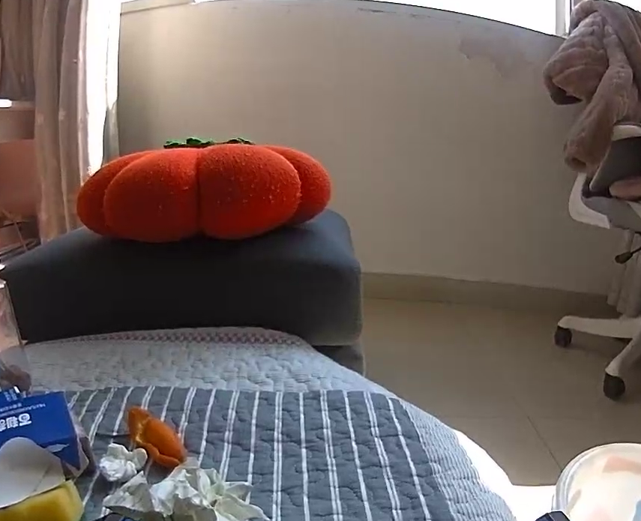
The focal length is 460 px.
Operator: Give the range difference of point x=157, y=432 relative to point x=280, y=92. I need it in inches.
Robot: About -44.6 inches.
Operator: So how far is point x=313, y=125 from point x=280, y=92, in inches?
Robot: About 6.3 inches.
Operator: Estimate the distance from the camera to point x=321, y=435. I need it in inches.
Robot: About 14.4 inches.
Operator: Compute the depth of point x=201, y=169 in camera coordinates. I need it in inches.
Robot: About 21.3 inches.
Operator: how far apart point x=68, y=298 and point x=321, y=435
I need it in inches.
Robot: About 16.6 inches.
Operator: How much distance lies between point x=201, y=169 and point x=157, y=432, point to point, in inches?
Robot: About 12.6 inches.
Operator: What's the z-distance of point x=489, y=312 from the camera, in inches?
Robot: About 60.4 inches.
